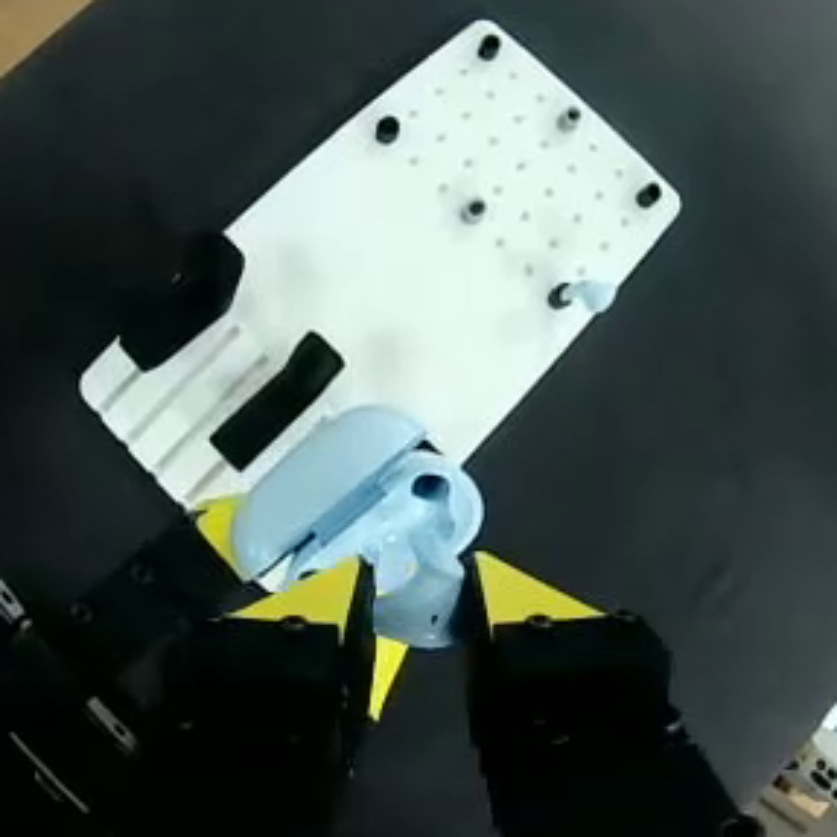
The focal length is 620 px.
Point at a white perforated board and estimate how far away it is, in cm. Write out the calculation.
Position in the image: (368, 255)
Endpoints: (274, 188), (498, 421)
Size in the image = sqrt((498 - 274)**2 + (421 - 188)**2) = 323 px
Actual size ~ 15.7 cm
Depth = focal length * actual size / size in the image = 620 * 15.7 / 323 = 30.1 cm
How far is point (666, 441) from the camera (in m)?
0.310
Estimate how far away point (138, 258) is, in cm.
28.1
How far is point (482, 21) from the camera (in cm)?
32.1
